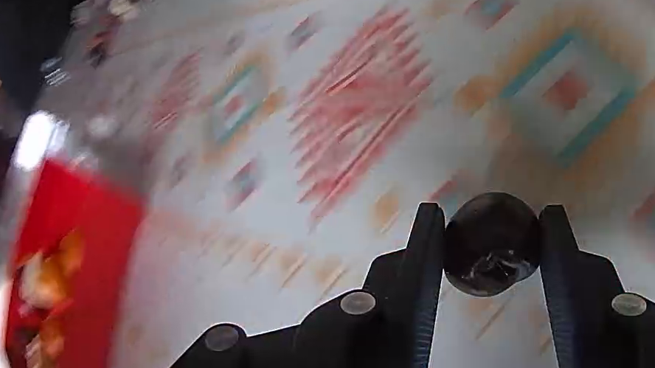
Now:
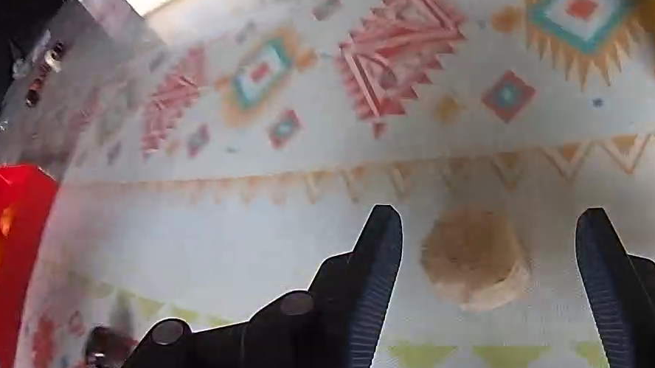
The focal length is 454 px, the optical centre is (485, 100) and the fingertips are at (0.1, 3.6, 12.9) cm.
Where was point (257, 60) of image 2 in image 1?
[547, 66]
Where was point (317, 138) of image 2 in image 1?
out of view
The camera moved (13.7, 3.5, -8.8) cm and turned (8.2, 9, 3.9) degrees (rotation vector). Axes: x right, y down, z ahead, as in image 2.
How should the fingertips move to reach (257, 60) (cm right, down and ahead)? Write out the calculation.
Match in image 1: (547, 66)
Lens distortion: too large to triangulate
Depth by eye ≈ 25.5 cm
Right of the camera ≈ -14.1 cm
Down from the camera ≈ -2.4 cm
From the fingertips = (right, down, depth) − fingertips = (-14.1, -2.4, 25.5) − (0.1, 3.6, 12.9) = (-14.2, -6.0, 12.6) cm
Between the fingers? no
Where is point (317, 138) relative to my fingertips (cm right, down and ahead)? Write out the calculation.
Match in image 1: out of view, so can't triangulate
Depth by eye ≈ 20.0 cm
Right of the camera ≈ -7.8 cm
Down from the camera ≈ 1.8 cm
From the fingertips = (right, down, depth) − fingertips = (-7.8, 1.8, 20.0) − (0.1, 3.6, 12.9) = (-7.9, -1.8, 7.1) cm
Between the fingers? no
